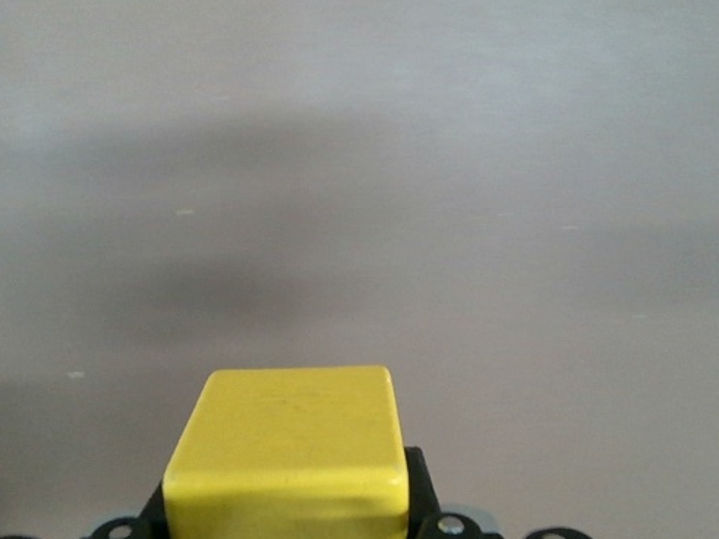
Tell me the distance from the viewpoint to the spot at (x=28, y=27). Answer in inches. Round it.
14 in
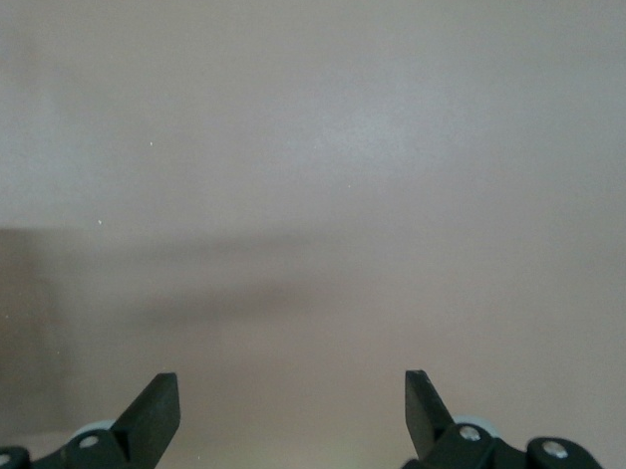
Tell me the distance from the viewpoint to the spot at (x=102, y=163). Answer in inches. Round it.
24 in
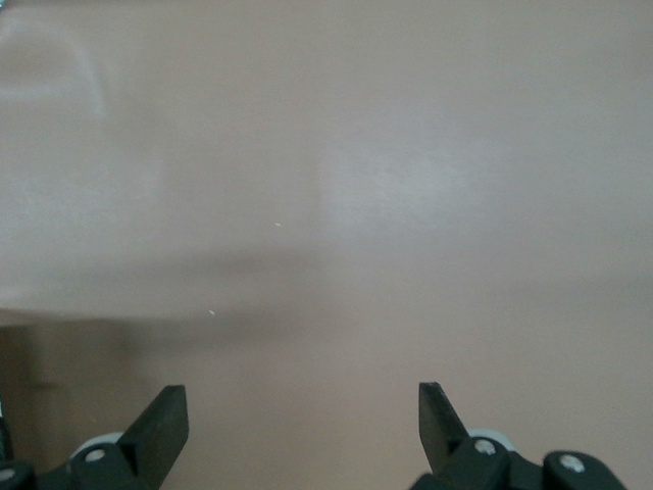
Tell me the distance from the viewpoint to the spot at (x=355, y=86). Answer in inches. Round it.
21 in
